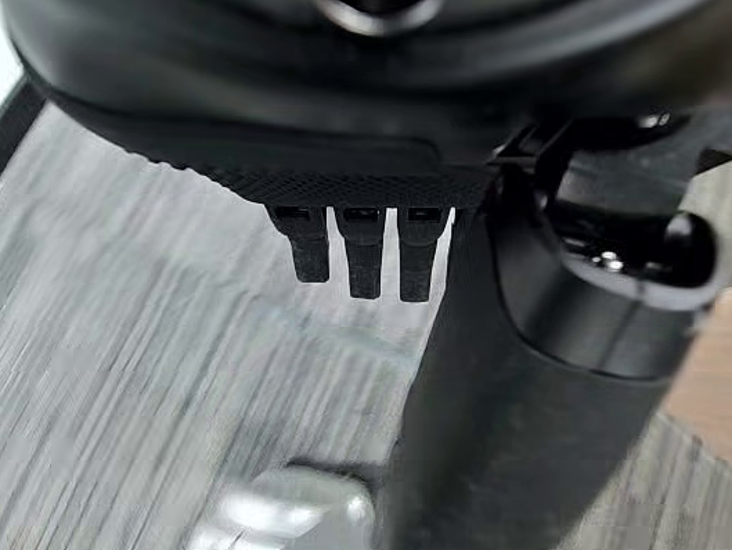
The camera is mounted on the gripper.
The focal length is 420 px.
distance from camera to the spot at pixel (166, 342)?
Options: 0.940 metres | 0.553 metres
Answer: 0.553 metres
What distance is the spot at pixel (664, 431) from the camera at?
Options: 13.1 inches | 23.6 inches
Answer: 23.6 inches
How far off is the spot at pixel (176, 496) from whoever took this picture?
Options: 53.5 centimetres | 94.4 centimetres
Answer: 53.5 centimetres
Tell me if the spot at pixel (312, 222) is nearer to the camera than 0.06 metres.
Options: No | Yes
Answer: No
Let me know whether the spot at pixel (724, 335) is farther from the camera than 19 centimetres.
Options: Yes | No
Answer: Yes
